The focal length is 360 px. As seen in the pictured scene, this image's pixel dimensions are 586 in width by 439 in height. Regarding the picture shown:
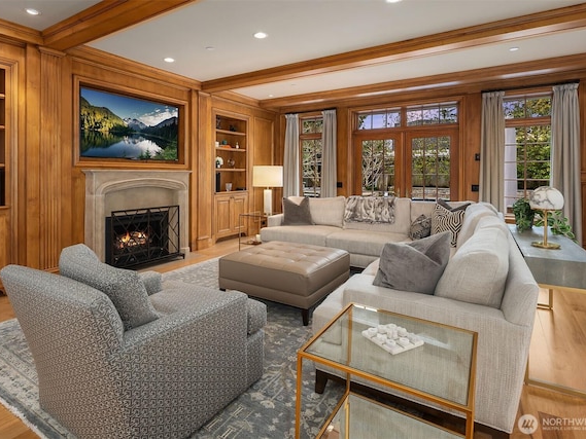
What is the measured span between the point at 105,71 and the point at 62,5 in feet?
4.53

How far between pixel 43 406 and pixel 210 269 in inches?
113

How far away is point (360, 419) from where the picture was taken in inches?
62.6

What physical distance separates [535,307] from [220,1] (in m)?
3.21

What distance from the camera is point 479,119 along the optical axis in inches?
229

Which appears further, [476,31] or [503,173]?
[503,173]

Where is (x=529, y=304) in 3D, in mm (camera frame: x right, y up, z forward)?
(961, -347, 1503)

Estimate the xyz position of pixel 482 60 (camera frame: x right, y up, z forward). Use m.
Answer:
(2.50, 2.11, 4.86)

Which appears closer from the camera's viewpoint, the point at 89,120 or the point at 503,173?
the point at 89,120

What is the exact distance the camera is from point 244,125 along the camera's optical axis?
23.3 ft

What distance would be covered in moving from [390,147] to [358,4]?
3.73 m

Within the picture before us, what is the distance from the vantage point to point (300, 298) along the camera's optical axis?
295 cm

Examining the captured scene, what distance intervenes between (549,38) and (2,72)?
231 inches

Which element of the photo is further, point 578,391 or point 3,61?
point 3,61

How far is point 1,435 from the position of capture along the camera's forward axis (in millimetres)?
1668

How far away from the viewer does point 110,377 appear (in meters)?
1.30

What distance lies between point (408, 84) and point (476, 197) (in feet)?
6.94

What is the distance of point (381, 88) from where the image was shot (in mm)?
5976

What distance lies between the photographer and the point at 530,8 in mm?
3348

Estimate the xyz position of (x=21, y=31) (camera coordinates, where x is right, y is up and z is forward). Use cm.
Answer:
(-271, 188, 354)

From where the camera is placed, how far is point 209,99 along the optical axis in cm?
605

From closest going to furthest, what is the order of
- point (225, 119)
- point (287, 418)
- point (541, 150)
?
point (287, 418), point (541, 150), point (225, 119)

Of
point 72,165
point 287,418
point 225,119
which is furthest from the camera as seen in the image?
point 225,119
